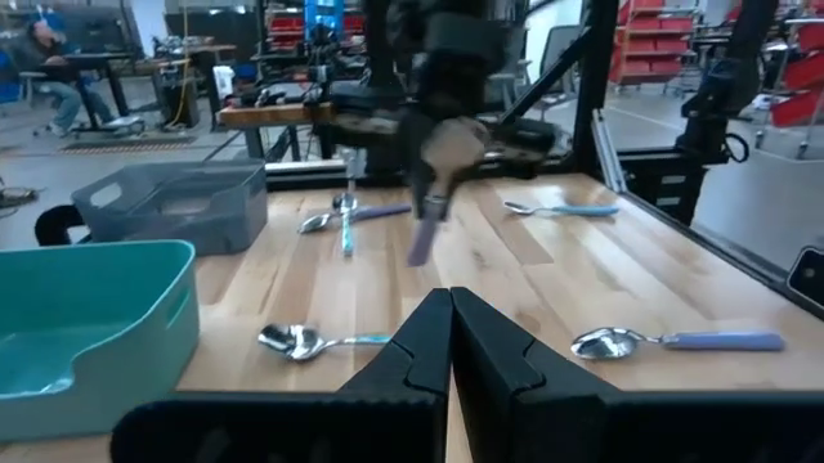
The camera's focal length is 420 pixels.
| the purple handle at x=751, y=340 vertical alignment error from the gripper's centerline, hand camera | Down 14 cm. |
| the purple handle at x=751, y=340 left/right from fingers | Right 26 cm. |
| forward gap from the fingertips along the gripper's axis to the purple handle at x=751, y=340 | 19 cm. |
